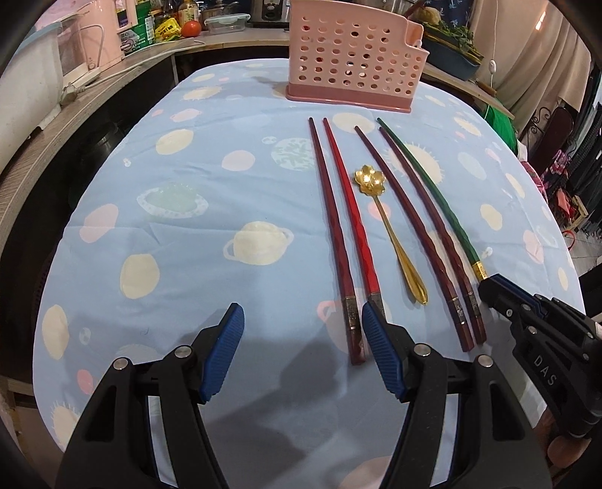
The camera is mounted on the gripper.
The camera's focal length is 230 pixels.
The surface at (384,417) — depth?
9.7 cm
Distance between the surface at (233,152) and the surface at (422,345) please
20.4 cm
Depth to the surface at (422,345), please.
7.5 cm
